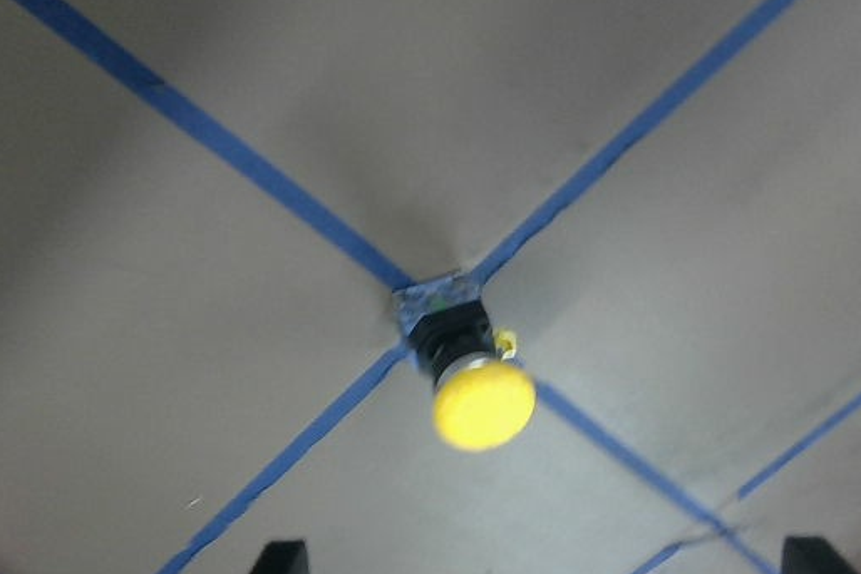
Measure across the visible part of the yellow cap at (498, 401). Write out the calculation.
Actual span: about 3.9 cm
Opposite edges: (436, 422), (534, 390)
Apparent span = sqrt((534 - 436)^2 + (422 - 390)^2) = 103 px
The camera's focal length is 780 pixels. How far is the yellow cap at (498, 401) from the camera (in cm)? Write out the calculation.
Distance = focal length * actual span / apparent span = 780 * 3.9 / 103 = 29.5 cm
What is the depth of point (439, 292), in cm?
30.7
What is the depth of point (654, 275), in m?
0.331
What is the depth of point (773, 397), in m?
0.391
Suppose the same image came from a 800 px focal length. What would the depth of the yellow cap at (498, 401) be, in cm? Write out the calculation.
Distance = focal length * actual span / apparent span = 800 * 3.9 / 103 = 30.3 cm
